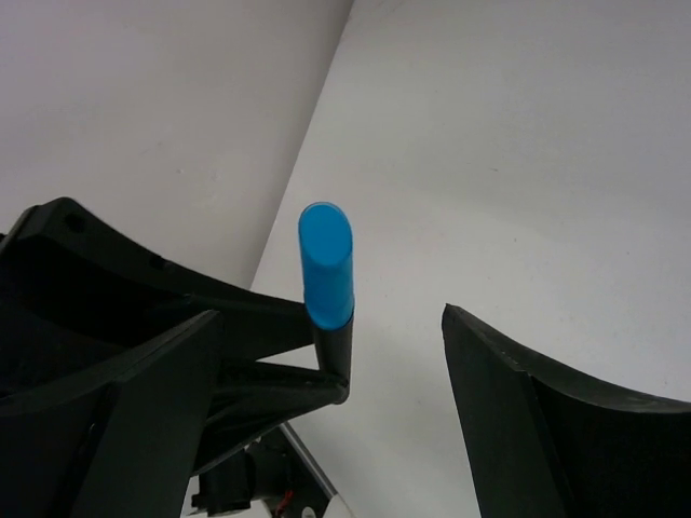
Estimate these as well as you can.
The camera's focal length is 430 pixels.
Q: Set the gripper width for the glossy blue cap: how wide is it? Measure in centimetres.
A: 1.5 centimeters
Q: What's the depth of the glossy blue cap in this frame? Measure in centimetres.
A: 12.5 centimeters
Q: How long is it, the glossy blue cap? Measure in centimetres.
A: 4.2 centimeters
